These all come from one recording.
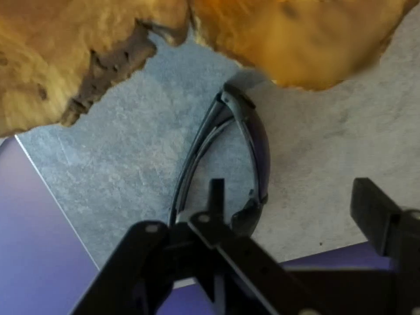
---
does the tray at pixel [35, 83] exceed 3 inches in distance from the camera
yes
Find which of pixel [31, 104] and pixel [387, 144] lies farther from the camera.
pixel [387, 144]
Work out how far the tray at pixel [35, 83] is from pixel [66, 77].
around 0.5 inches
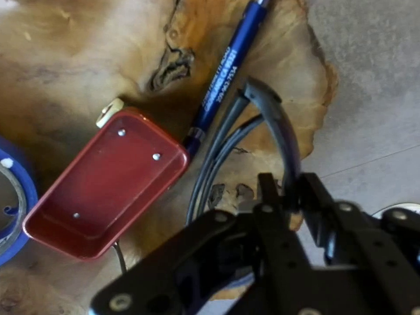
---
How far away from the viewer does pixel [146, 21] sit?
around 6.6 inches
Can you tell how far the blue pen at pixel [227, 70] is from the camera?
around 7.5 inches
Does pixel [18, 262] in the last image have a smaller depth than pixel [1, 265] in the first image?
yes
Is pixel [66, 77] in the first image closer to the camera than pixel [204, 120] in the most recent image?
yes
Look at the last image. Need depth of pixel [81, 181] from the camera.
around 7.9 inches
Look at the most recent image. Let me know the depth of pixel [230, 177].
around 8.8 inches
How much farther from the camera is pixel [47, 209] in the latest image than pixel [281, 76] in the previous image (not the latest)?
2.9 inches
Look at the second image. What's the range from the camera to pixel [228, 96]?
around 8.1 inches
